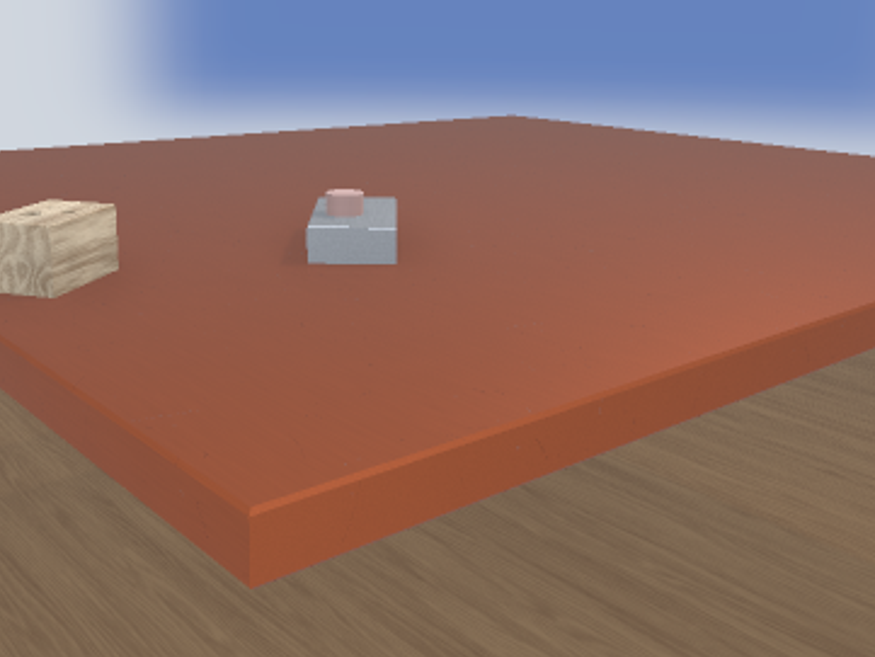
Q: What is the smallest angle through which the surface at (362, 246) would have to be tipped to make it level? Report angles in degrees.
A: 90
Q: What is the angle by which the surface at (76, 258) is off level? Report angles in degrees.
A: 90
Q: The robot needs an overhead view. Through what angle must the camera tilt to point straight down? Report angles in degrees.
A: 73
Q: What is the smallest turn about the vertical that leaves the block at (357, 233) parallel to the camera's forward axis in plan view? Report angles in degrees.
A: 3
